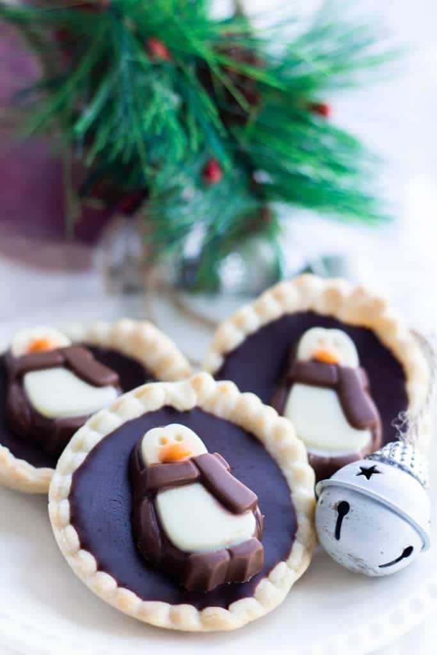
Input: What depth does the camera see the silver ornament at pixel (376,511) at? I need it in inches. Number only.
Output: 12.9
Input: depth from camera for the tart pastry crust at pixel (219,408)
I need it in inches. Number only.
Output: 14.3
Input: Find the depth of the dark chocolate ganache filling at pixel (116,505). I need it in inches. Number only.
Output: 13.4
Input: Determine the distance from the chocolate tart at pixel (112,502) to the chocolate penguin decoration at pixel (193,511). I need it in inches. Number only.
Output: 1.0
